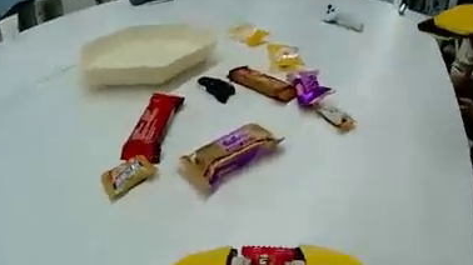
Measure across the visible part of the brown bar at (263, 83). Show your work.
Real size ≈ 9.0 cm
Endpoints: (229, 71), (296, 96)
Size in pixels = √((296 − 229)² + (96 − 71)²) = 72 px
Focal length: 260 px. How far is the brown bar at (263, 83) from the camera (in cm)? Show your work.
Distance = focal length × real size / size in pixels = 260 × 9.0 / 72 = 32.5 cm
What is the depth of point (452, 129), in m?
0.282
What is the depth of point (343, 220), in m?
0.173
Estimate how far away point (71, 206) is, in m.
0.157
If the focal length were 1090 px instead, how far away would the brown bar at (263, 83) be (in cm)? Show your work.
Distance = focal length × real size / size in pixels = 1090 × 9.0 / 72 = 136.2 cm
